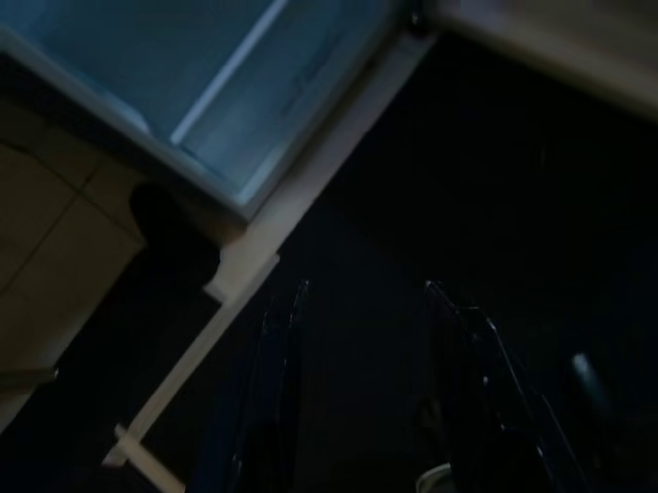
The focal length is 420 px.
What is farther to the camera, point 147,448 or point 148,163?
point 147,448

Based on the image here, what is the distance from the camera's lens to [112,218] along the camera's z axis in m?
0.725

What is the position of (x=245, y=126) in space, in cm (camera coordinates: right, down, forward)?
(-11.4, -15.5, 54.8)

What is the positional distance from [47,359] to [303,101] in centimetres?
59.6

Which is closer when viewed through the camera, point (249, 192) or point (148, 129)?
point (148, 129)

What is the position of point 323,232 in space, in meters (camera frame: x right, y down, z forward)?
(-0.016, -0.021, 0.702)

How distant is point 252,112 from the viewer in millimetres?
541

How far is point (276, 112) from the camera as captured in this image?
1.924 ft

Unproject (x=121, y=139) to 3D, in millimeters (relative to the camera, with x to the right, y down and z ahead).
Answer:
(-197, -100, 391)

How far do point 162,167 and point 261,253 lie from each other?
280mm

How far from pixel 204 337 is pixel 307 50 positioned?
45.7 cm

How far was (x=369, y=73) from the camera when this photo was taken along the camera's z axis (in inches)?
29.04

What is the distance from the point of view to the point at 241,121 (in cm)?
53.6

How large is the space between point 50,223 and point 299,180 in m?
0.449

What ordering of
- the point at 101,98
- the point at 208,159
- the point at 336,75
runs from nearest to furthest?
the point at 101,98 < the point at 208,159 < the point at 336,75

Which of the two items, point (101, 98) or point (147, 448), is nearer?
point (101, 98)

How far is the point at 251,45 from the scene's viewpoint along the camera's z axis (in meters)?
0.457

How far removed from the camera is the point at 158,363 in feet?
2.201

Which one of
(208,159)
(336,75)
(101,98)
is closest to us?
(101,98)

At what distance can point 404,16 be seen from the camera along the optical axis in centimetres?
72.2

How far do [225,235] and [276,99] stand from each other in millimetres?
249

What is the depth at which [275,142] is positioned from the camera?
627 mm

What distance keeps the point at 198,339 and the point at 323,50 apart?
0.478 metres
